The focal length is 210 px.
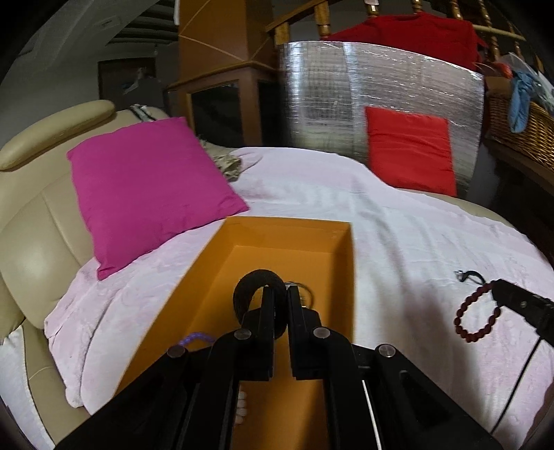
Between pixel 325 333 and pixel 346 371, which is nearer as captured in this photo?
pixel 346 371

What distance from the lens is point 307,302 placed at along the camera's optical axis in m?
0.257

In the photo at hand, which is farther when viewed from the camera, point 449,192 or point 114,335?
point 449,192

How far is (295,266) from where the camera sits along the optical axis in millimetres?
319

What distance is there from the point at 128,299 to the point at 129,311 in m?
0.029

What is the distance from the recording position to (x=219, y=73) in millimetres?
682

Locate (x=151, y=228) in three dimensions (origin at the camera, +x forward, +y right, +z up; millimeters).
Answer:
(372, -249, 17)

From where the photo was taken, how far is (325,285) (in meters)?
0.280

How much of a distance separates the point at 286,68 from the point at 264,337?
42.74 inches

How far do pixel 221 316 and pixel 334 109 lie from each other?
0.965 metres

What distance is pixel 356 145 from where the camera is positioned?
89.5 centimetres

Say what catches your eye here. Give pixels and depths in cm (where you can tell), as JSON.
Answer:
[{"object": "box", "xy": [222, 287], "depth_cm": 29.6}, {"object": "black band", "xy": [257, 280]}]

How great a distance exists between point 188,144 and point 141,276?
348 millimetres

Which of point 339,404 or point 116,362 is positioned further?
point 116,362

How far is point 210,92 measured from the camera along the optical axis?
0.755 m

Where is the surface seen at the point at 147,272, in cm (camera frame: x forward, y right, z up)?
(33.6, -23.7, -6.5)

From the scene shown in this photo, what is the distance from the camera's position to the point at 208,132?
2.891 feet

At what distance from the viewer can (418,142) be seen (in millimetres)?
655
